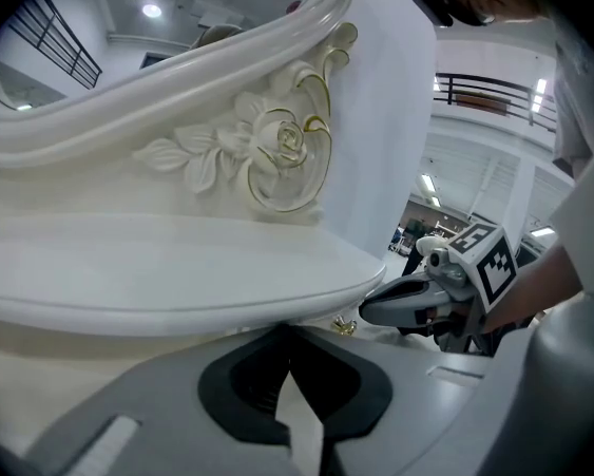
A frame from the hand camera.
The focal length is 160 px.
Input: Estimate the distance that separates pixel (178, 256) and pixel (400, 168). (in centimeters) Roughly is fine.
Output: 54 centimeters
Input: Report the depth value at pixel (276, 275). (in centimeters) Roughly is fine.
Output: 11 centimeters
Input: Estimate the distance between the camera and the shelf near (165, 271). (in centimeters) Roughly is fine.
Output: 8 centimeters
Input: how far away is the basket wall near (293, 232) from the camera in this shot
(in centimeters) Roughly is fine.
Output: I'd need a view that shows the basket wall, and this one doesn't.
